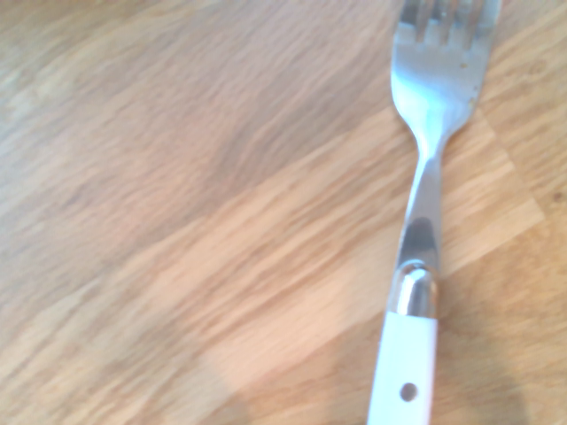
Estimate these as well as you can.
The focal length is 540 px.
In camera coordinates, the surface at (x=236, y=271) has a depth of 13.5 centimeters.
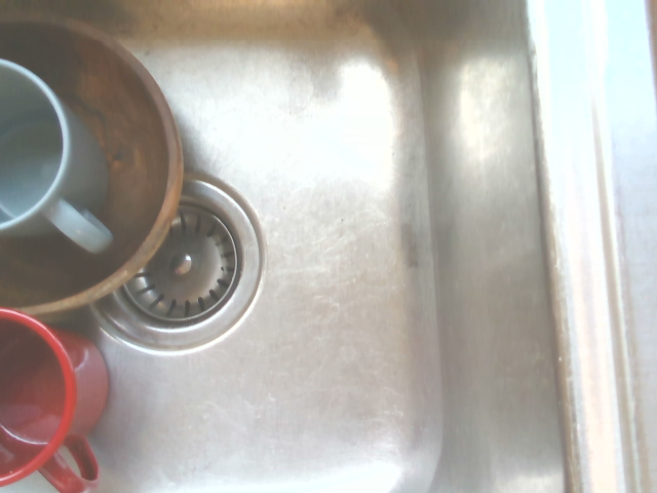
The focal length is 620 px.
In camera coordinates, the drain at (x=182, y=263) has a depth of 40.9 centimeters.
